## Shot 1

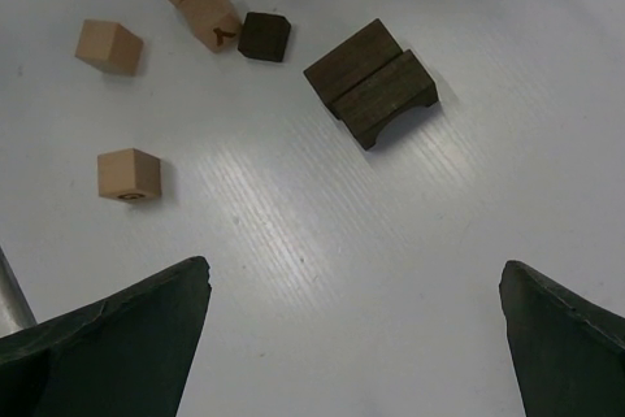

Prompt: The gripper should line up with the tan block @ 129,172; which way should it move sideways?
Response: left

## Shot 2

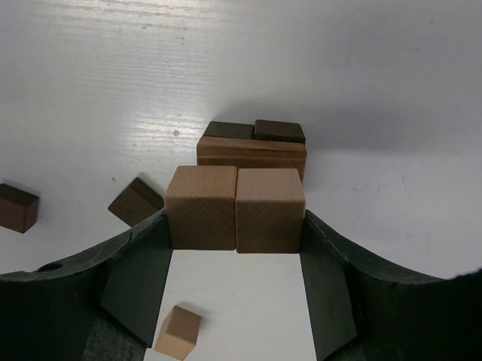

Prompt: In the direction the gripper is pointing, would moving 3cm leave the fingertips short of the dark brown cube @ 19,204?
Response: yes

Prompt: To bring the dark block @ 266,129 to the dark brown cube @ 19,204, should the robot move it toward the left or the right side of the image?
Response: left

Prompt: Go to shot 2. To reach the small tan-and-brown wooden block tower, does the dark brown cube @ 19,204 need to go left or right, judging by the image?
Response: right

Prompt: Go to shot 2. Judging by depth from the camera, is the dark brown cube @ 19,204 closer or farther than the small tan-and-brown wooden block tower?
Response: farther

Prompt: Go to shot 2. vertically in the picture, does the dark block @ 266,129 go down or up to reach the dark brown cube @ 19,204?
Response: down

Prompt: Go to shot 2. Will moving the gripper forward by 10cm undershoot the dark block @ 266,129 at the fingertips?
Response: no

